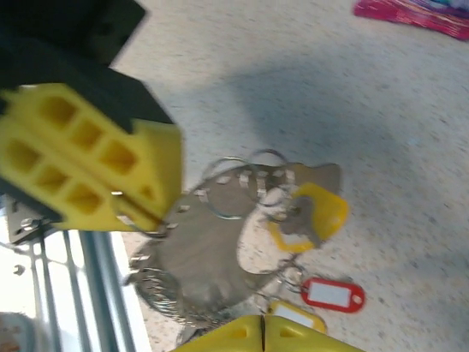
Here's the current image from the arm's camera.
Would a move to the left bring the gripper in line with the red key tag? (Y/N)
N
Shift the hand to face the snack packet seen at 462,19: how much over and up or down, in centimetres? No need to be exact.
right: 18 and up: 9
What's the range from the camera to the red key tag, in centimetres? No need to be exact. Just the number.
26
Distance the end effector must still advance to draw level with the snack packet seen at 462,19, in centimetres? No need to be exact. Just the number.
28
